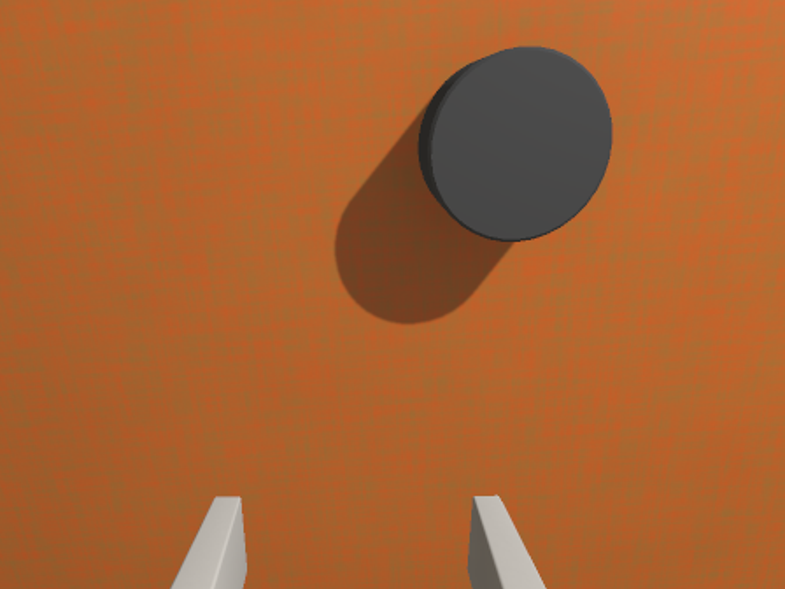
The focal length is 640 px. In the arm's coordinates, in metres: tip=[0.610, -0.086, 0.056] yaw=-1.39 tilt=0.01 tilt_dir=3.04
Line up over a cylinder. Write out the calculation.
Cylinder: at (516, 142)
Going straight down, the gripper lands at: (356, 371)
Error right in the picture: about 0.032 m
Error up in the picture: about 0.057 m
Picture right, in the arm's axes = (cos(yaw), sin(yaw)) = (cos(-1.39), sin(-1.39)) = (0.180, -0.984)
Picture up, in the arm's axes = (-sin(yaw), cos(yaw)) = (0.984, 0.180)
Move = error right * picture right + error up * picture up = 0.032 * (0.180, -0.984) + 0.057 * (0.984, 0.180) = (0.062, -0.021) m
New position = tip + move = (0.610, -0.086) + (0.062, -0.021) = (0.672, -0.107) m
Length of the move = sqrt(0.062^2 + (-0.021)^2) = 0.065 m
Lined up before moving (within 0.02 m)? 0.065 >= 0.02, so no
